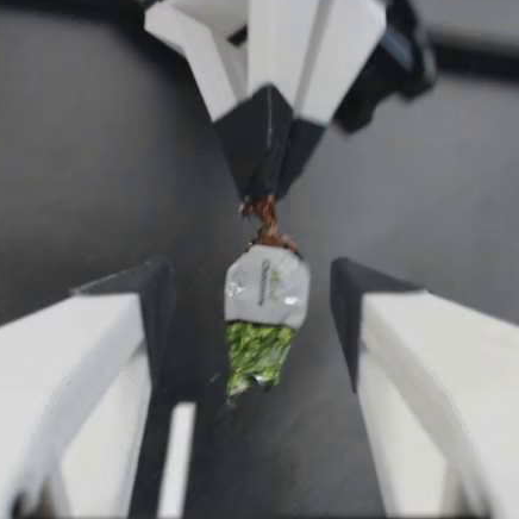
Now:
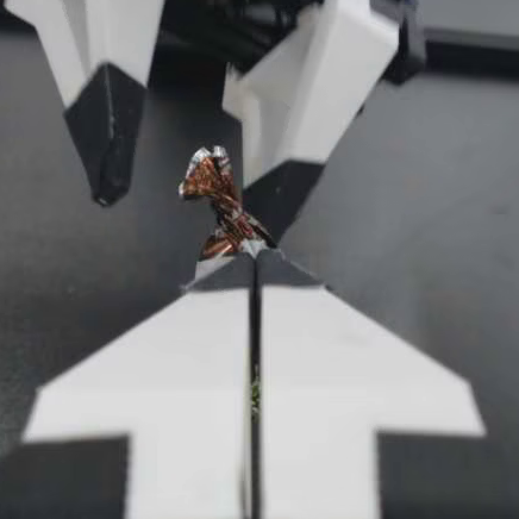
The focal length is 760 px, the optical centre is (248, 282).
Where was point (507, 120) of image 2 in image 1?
[500, 122]
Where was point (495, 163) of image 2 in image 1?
[487, 162]
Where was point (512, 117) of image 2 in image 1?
[505, 119]
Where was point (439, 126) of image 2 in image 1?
[436, 124]
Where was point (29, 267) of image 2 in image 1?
[44, 237]
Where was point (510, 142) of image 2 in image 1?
[501, 143]
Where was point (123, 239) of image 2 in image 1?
[133, 216]
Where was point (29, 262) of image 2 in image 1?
[44, 233]
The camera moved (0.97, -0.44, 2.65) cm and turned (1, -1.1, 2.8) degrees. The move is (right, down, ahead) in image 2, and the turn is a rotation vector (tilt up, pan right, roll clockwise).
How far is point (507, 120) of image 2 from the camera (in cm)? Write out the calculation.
Match in image 1: (500, 122)
Lens distortion: small
Without the rotation = (500, 122) rotated by (-1, 1.1, -2.8) degrees = (507, 122)
Shift in y = 122 - 120 = 2 px, too small to triangulate
Depth by eye: about 54.6 cm
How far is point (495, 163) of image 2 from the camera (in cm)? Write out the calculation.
Match in image 1: (487, 162)
Lens distortion: small
Without the rotation = (487, 162) rotated by (-1, 1.1, -2.8) degrees = (497, 163)
Shift in x = 497 - 495 = 2 px, too small to triangulate
Depth by eye: about 51.4 cm
